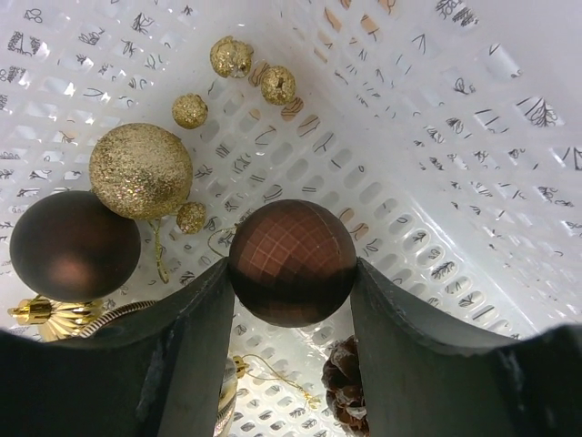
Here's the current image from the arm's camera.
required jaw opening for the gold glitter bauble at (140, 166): 1.5 inches
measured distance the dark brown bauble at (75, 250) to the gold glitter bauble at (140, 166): 1.7 inches
